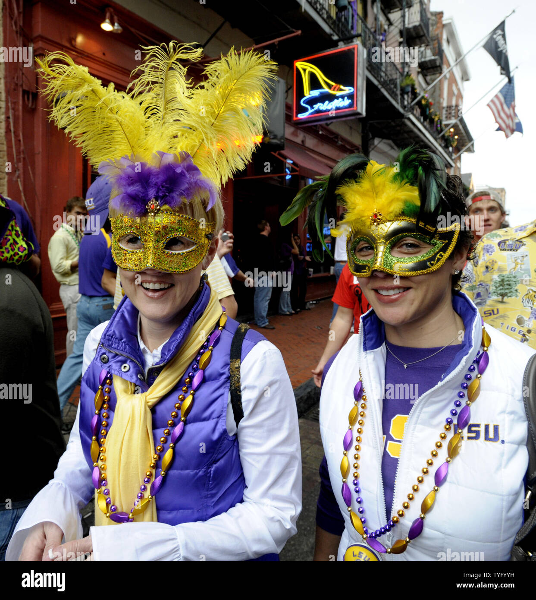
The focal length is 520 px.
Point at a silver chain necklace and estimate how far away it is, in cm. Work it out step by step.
Location: (420, 358)
Opposite edges: (396, 358), (457, 337)
Apparent size = sqrt((457 - 396)^2 + (358 - 337)^2) = 65 px
Actual size ≈ 11.4 cm
Depth = focal length * actual size / apparent size = 520 * 11.4 / 65 = 91.2 cm
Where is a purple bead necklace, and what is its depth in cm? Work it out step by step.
Location: (425, 471)
Opposite edges: (358, 532), (490, 338)
Apparent size = sqrt((490 - 358)^2 + (532 - 338)^2) = 235 px
Actual size ≈ 38.0 cm
Depth = focal length * actual size / apparent size = 520 * 38.0 / 235 = 84.1 cm
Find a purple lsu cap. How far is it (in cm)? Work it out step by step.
Location: (98, 204)
Opposite edges: (92, 234), (102, 175)
Apparent size = sqrt((102 - 92)^2 + (234 - 175)^2) = 60 px
Actual size ≈ 14.6 cm
Depth = focal length * actual size / apparent size = 520 * 14.6 / 60 = 126.5 cm
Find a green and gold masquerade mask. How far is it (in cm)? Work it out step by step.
Location: (382, 212)
Opposite edges: (293, 203), (458, 219)
Apparent size = sqrt((458 - 293)^2 + (219 - 203)^2) = 166 px
Actual size ≈ 29.0 cm
Depth = focal length * actual size / apparent size = 520 * 29.0 / 166 = 90.8 cm
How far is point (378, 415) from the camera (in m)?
0.884
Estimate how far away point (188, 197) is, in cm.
90.0
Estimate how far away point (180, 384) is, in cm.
87.0
